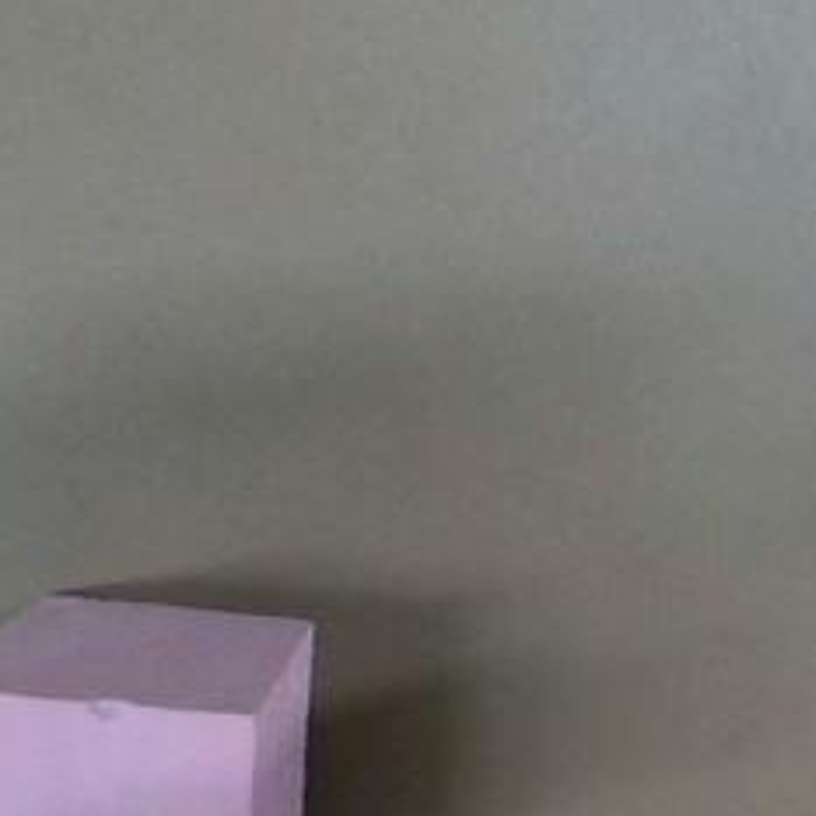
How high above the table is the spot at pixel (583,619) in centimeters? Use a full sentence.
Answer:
Relative to the table, the height of the spot at pixel (583,619) is 0.0 cm.
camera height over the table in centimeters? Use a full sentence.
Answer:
The camera is 30.5 cm above the table.
